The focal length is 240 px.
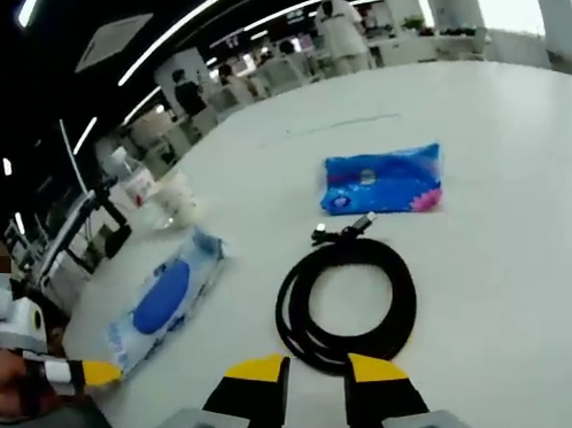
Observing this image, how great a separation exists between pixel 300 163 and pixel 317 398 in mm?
317

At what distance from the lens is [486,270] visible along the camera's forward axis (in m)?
0.130

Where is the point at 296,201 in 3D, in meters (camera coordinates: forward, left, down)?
(0.295, -0.013, -0.015)

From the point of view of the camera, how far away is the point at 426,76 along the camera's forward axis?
1.768 feet

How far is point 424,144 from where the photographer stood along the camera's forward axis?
28.1cm

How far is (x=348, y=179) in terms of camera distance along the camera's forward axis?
0.258m

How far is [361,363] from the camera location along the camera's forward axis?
0.277 feet

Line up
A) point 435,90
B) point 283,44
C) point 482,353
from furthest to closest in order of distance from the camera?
point 283,44 → point 435,90 → point 482,353

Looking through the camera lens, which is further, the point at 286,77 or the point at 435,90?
the point at 286,77

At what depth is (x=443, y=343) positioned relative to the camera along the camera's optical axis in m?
0.112

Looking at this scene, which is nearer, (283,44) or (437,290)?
(437,290)

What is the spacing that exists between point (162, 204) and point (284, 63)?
2.507 metres

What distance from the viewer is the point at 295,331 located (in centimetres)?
15.9

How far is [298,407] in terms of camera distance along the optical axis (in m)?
0.120

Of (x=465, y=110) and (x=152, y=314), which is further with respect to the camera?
(x=465, y=110)

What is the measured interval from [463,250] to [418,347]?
0.086m

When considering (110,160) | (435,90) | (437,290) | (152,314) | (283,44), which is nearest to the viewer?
(437,290)

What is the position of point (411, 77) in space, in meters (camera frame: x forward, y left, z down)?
(0.567, -0.354, -0.419)

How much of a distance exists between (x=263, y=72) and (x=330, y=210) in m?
2.838

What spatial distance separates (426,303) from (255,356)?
13.4 cm

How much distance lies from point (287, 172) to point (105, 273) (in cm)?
47.9

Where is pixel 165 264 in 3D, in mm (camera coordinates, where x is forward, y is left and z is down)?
(311, 172, 67)

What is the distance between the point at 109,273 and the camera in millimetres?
427
